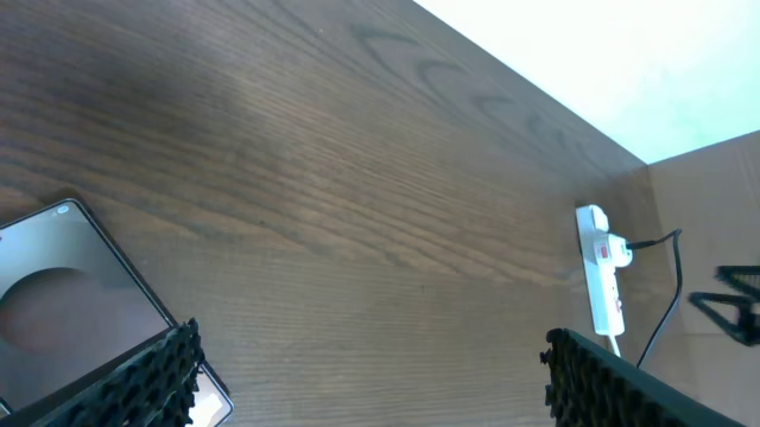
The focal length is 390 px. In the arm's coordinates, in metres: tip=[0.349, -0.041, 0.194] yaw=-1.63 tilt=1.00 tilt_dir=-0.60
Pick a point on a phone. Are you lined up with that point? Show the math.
Phone: pixel (83, 310)
Spot straight below the gripper: (181, 351)
Error right in the picture ≈ -0.055 m
Error up in the picture ≈ 0.021 m
Picture right, in the arm's axes = (cos(yaw), sin(yaw)) = (cos(-1.63), sin(-1.63)) = (-0.059, -0.998)
Picture up, in the arm's axes = (-sin(yaw), cos(yaw)) = (0.998, -0.059)
Move = error right × picture right + error up × picture up = -0.055 × (-0.059, -0.998) + 0.021 × (0.998, -0.059) = (0.024, 0.054) m
New position = tip + move = (0.349, -0.041) + (0.024, 0.054) = (0.373, 0.013) m
Length of the move = √(0.024² + 0.054²) = 0.059 m
Lined up (within 0.02 m)? 0.059 ≥ 0.02, so no
